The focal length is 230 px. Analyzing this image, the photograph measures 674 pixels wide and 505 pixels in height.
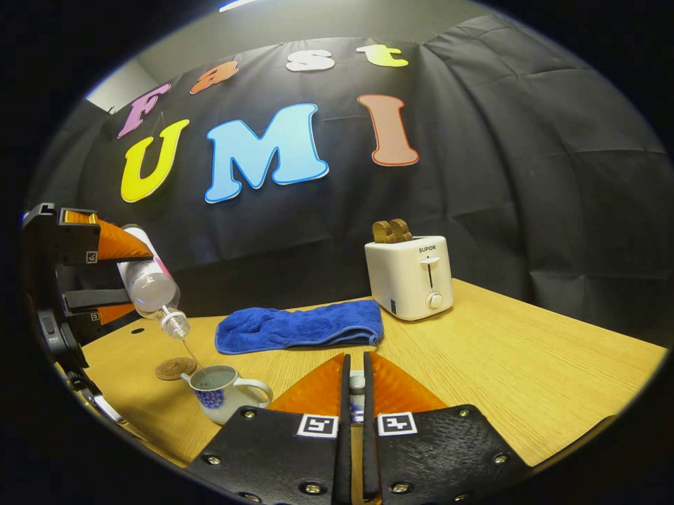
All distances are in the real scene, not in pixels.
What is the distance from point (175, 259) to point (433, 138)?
38.40 inches

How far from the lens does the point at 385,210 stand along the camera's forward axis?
638 millimetres

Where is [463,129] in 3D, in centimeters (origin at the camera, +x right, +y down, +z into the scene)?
(40.7, -47.4, 55.3)

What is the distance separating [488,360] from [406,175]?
1.999ft

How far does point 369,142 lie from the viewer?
615 mm

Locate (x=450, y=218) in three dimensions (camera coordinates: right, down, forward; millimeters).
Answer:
(364, -128, 650)

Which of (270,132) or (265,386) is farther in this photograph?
(270,132)

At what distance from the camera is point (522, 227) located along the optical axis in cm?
46.3

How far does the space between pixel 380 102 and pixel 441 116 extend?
22.9 cm

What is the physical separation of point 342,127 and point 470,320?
26.88 inches

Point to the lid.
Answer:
(357, 382)

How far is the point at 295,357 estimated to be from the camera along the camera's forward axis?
0.336 metres

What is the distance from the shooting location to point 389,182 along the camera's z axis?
632mm

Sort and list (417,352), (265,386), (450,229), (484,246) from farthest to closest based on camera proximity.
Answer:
(450,229)
(484,246)
(417,352)
(265,386)

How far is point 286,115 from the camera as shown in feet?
1.924

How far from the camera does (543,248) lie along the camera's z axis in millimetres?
407

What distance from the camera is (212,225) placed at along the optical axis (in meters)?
0.596
